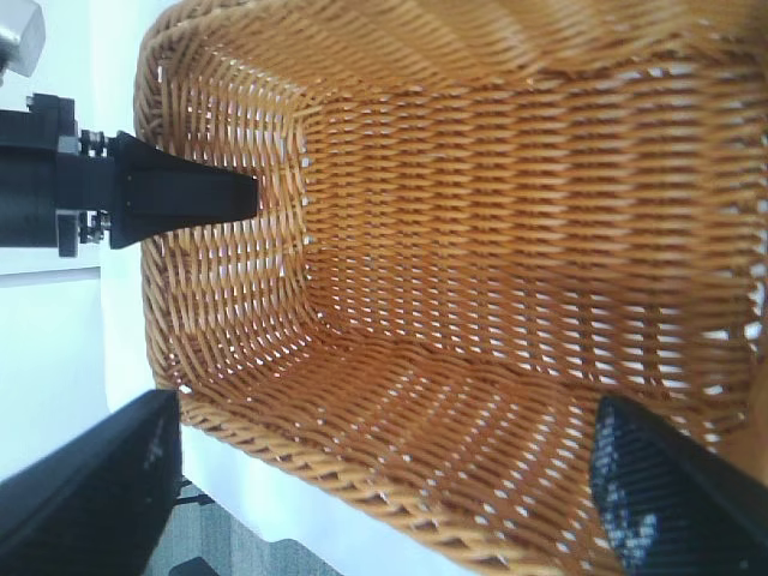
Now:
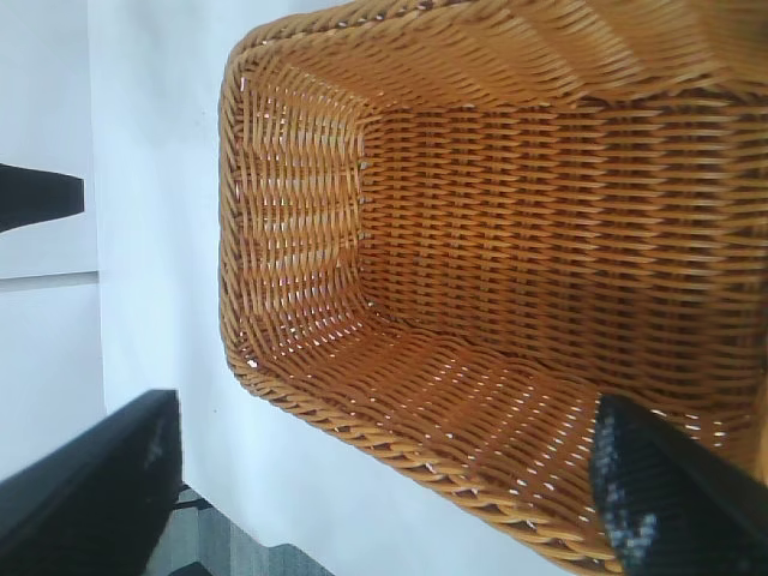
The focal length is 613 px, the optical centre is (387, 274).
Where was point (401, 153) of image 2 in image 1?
[345, 146]
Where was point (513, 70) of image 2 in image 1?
[460, 39]
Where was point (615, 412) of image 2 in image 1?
on the gripper
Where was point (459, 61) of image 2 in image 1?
[400, 32]
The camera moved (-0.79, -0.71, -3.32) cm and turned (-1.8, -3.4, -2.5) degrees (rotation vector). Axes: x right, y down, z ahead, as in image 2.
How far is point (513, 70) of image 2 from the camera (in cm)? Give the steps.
In image 1: (460, 39)
Lens distortion: small
Without the rotation = (460, 39) rotated by (1.8, 3.4, 2.5) degrees = (509, 19)
Parallax in y = 19 - 70 = -51 px
Pixels from centre = 19 - 274 = -255 px
Depth = (focal length * move down - pixels from centre * move ahead) / parallax = (613 * (-0.71) - (-255) * (-3.32)) / (-51) = (-435.23 - 846.6) / (-51) = -1281.83 / (-51) = 25.1 cm
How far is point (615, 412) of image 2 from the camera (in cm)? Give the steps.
In image 1: it moves with the camera, so can't triangulate
Depth ~ 11.2 cm
